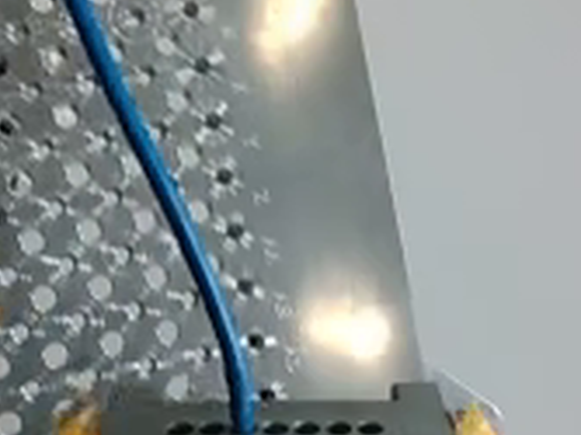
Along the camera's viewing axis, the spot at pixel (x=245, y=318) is 0.37 meters out.
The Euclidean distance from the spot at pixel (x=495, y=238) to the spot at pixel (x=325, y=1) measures 0.12 meters.
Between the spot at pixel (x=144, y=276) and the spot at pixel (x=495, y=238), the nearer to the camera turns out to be the spot at pixel (x=144, y=276).
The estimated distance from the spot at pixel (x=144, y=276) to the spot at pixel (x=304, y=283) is 0.06 meters.
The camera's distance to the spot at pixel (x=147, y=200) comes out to 0.37 meters.
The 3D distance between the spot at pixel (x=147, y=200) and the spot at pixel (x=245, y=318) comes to 0.05 meters.
